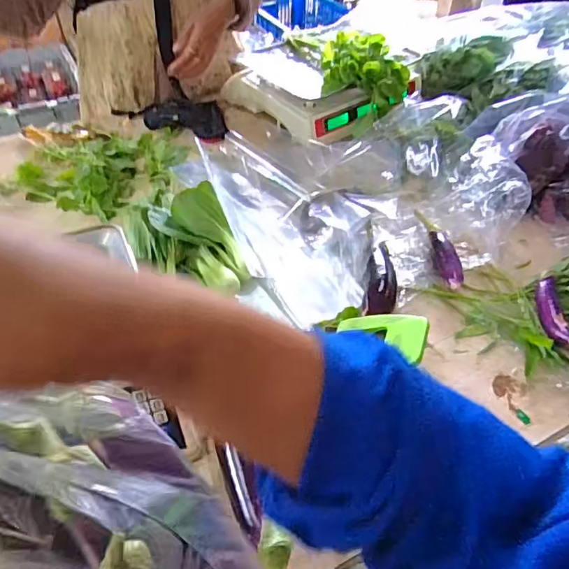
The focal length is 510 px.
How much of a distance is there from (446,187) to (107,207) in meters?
0.597

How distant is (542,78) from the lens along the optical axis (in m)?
0.970

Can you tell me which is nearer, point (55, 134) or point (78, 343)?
point (78, 343)

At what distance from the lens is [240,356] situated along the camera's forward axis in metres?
0.173

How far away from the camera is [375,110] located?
1.000 metres

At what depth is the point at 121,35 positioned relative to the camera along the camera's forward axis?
1.061 metres

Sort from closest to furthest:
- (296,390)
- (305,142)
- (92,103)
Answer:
(296,390)
(305,142)
(92,103)

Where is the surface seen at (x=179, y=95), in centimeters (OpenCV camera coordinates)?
(-22.9, -41.4, 112.7)

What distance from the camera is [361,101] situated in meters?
1.029

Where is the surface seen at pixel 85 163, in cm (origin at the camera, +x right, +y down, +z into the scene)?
(-37.1, -22.6, 95.9)

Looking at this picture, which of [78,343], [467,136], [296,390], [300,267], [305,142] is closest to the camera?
[78,343]

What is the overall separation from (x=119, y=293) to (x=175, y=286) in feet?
0.062

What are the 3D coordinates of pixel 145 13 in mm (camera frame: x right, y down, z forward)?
(-284, -554, 1051)

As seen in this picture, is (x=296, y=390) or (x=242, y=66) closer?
(x=296, y=390)

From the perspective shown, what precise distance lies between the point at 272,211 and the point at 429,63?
1.796 ft

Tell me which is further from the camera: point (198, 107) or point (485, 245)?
point (198, 107)

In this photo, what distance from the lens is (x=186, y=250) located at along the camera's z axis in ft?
2.555

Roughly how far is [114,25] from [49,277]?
3.615ft

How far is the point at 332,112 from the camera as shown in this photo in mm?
1023

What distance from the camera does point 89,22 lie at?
3.611ft

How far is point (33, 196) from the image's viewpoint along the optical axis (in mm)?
926

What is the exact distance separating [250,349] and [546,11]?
1.305m

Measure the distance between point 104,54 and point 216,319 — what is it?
1.142 metres
